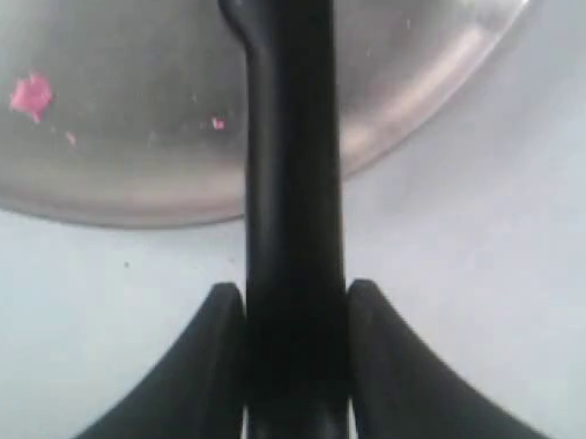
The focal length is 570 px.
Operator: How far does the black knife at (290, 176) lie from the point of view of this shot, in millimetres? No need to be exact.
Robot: 112
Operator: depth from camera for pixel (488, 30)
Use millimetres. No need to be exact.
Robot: 186
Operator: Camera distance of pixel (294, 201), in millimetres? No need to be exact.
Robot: 112
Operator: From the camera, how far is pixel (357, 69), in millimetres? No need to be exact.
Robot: 191
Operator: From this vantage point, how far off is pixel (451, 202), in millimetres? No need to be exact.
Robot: 215
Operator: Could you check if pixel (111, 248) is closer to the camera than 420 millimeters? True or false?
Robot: true
